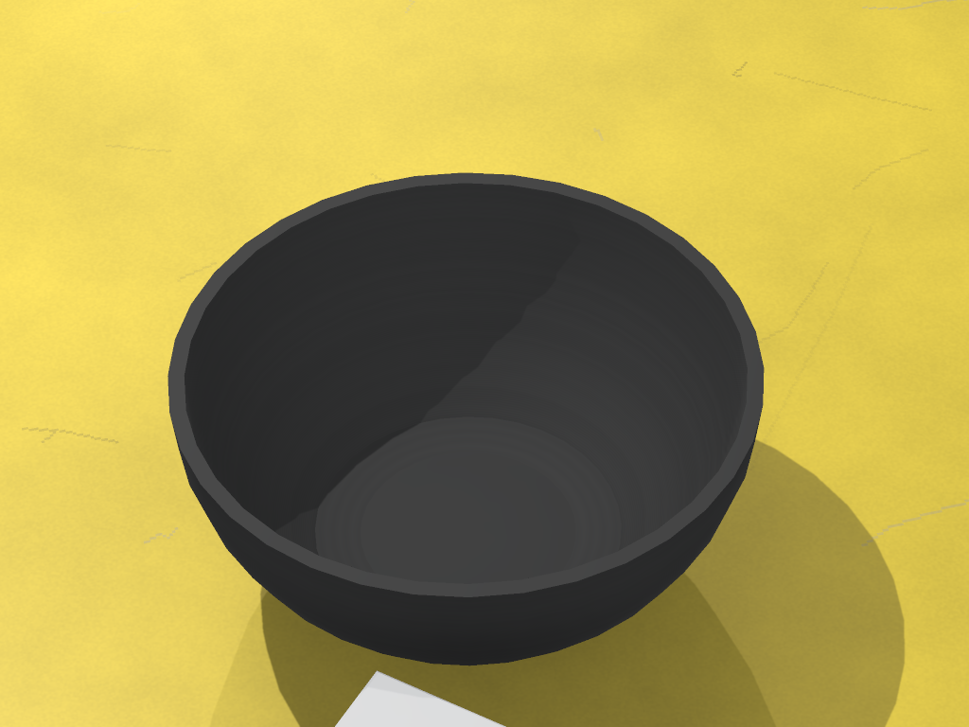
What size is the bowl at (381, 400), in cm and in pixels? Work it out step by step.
True span ≈ 10.7 cm
Opposite edges: (172, 358), (746, 473)
Span in pixels = sqrt((746 - 172)^2 + (473 - 358)^2) = 585 px
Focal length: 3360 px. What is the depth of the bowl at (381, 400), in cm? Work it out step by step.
Depth = focal length * true span / span in pixels = 3360 * 10.7 / 585 = 61.5 cm
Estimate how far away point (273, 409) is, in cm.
64.4
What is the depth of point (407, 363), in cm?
65.9
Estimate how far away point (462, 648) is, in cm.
58.7
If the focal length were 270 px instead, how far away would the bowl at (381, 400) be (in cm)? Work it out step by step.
Depth = focal length * true span / span in pixels = 270 * 10.7 / 585 = 4.9 cm
